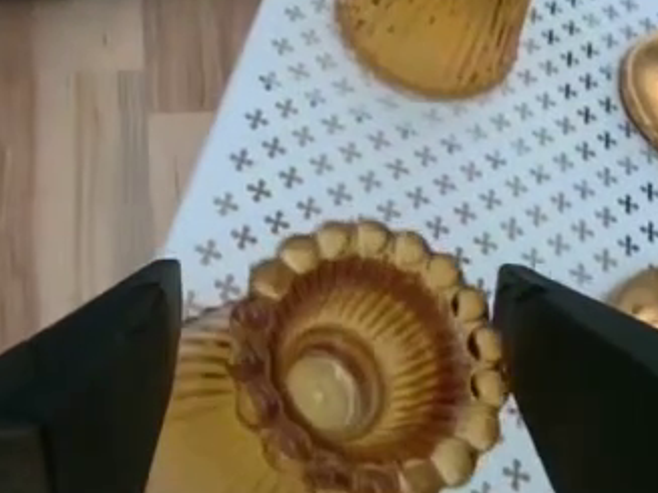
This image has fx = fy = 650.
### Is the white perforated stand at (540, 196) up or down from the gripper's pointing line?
Down

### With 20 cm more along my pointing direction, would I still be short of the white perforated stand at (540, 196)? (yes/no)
No

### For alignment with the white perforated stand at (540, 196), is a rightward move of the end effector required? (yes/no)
Yes

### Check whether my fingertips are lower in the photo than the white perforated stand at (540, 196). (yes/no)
Yes

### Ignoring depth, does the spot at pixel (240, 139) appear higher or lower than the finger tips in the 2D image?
Higher

